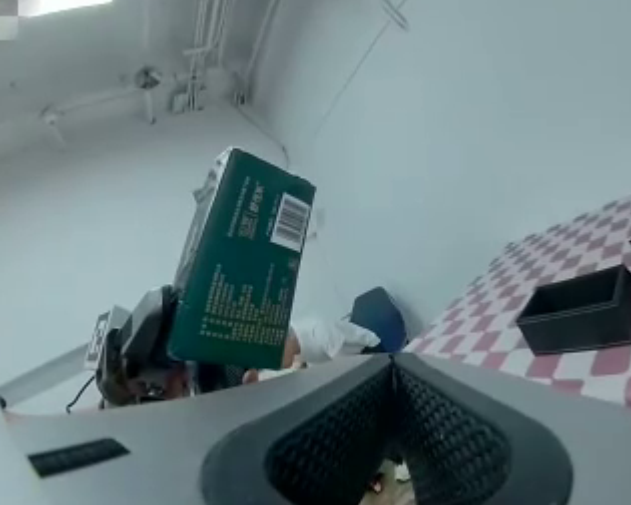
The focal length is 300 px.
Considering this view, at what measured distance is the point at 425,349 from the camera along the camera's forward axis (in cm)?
89.1

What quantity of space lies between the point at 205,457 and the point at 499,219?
157.0 cm

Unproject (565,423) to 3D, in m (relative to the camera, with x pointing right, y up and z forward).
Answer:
(0.055, -0.044, 0.052)

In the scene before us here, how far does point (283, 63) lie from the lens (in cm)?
226.1

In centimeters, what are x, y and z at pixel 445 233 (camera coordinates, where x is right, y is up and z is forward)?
(75.1, 9.9, 164.3)

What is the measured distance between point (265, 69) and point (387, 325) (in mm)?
2415

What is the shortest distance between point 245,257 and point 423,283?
1945 mm

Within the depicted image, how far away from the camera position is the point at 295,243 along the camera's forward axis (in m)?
0.266

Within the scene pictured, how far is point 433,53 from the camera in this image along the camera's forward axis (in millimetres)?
1192

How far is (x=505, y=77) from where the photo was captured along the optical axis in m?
0.965

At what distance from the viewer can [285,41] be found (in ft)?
6.945

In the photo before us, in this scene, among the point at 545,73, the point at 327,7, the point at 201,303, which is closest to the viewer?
the point at 201,303

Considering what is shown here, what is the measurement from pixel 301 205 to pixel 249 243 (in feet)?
0.188

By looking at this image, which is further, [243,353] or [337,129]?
[337,129]

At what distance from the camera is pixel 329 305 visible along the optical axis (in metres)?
2.696

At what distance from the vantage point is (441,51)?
1152 millimetres

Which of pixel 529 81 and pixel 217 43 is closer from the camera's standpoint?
pixel 529 81

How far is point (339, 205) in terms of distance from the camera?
7.975 ft

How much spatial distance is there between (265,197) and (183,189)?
252.8 centimetres

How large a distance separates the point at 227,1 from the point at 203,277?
241.3 centimetres

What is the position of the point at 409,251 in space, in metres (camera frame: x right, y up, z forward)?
(0.630, -0.003, 1.979)

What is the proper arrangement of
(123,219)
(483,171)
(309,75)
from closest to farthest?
(483,171)
(309,75)
(123,219)

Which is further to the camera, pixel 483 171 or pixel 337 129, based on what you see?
pixel 337 129
